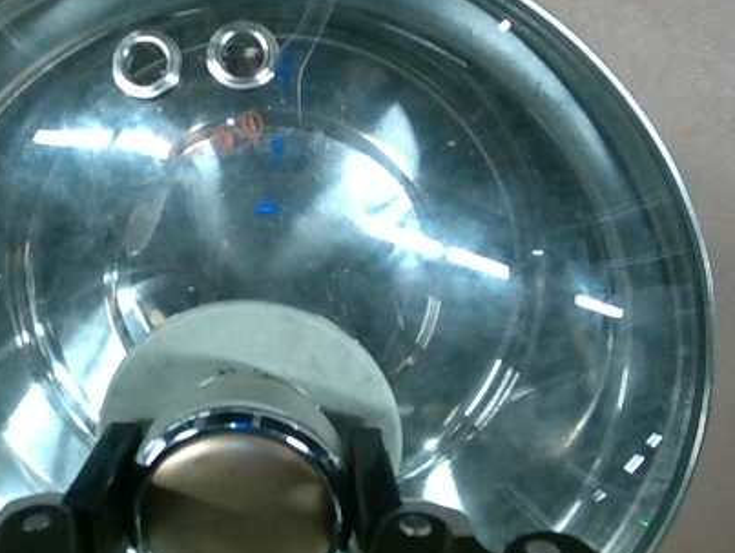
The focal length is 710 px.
### What's the depth to the spot at pixel column 580, row 28? Reply in plain English.
Approximately 297 mm.

### Depth of the spot at pixel column 376, row 260 from the viewer? Reply in plain English.
Somewhere near 202 mm.

### Which is nearer to us in this shot, the spot at pixel column 706, row 230 or the spot at pixel column 194, row 108? Reply in plain English.
Looks like the spot at pixel column 194, row 108.

### I want to know how far the spot at pixel column 88, row 192 is from the camera. Reply in plain English.
The spot at pixel column 88, row 192 sits about 187 mm away.

### What's the distance from my viewpoint to the spot at pixel column 473, row 519? Reply in plain English.
Approximately 214 mm.

